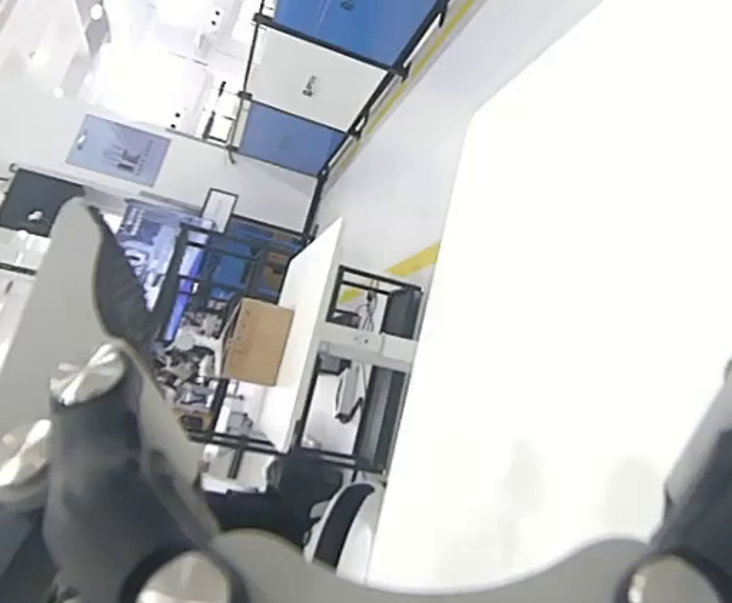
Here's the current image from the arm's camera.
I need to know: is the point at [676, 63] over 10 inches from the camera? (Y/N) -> Y
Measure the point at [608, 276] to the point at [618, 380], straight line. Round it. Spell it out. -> three inches
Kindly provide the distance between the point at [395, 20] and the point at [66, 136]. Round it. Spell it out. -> seventy-three inches
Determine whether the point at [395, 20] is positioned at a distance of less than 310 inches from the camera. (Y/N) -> Y
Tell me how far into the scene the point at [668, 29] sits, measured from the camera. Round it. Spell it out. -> sixteen inches
